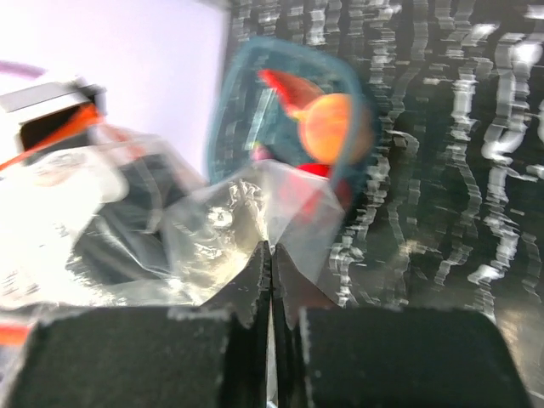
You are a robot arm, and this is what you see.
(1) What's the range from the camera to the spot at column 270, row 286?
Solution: Approximately 9.6 centimeters
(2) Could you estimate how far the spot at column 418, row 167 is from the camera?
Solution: Approximately 32.7 centimeters
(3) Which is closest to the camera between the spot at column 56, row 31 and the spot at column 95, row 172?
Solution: The spot at column 95, row 172
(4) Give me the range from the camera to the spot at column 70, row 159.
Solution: Approximately 15.9 centimeters
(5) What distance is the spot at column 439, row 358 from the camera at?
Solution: Approximately 3.1 centimeters
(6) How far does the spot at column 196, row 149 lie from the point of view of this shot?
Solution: Approximately 87.5 centimeters
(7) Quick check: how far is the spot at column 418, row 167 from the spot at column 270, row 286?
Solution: Approximately 27.9 centimeters
